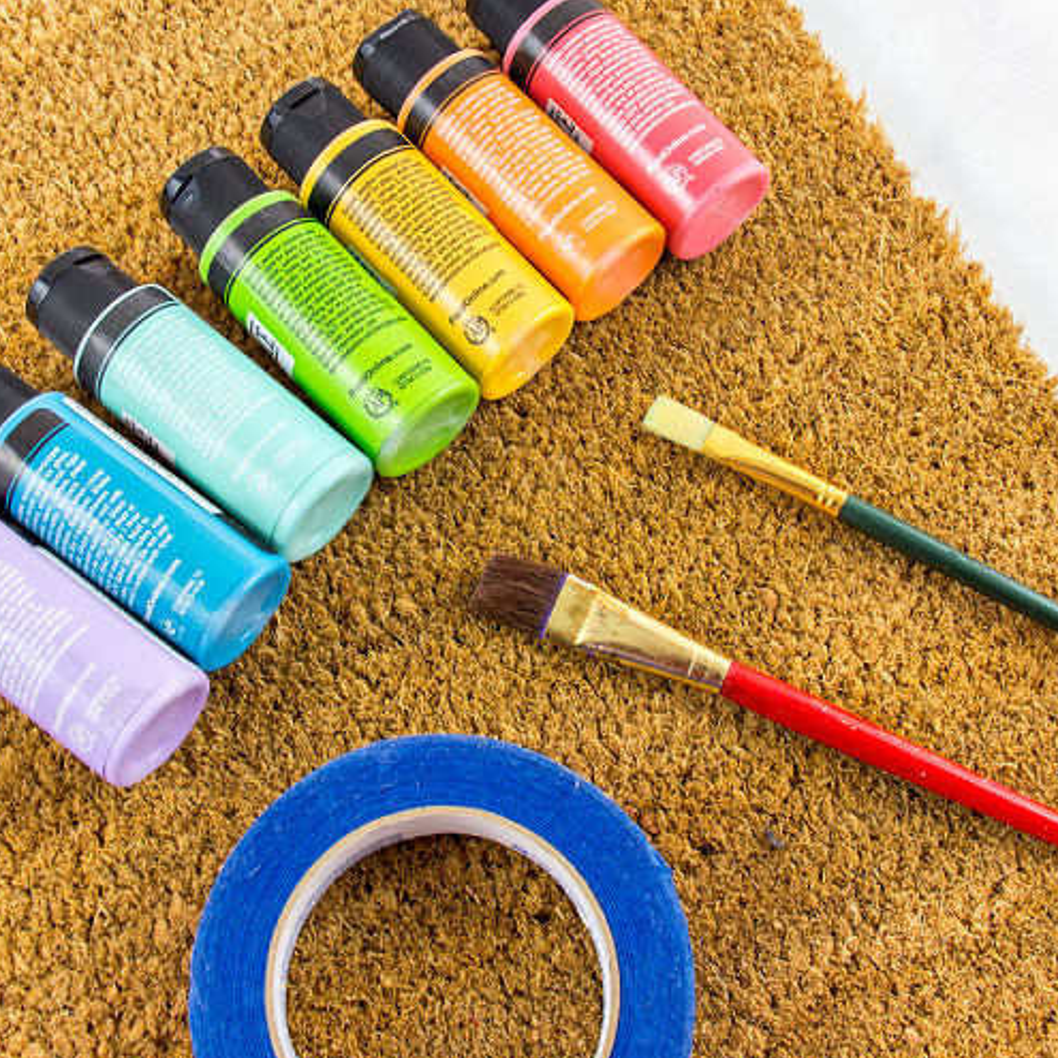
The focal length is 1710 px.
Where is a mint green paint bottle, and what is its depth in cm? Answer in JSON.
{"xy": [201, 405], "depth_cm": 41.9}
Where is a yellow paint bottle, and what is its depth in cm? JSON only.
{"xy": [419, 236], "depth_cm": 43.5}
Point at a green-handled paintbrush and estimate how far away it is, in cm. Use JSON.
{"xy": [956, 565], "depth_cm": 43.5}
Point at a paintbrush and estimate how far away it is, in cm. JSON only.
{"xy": [789, 708], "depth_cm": 42.0}
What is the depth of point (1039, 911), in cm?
42.8
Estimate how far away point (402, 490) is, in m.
0.455
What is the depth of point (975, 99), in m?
0.514
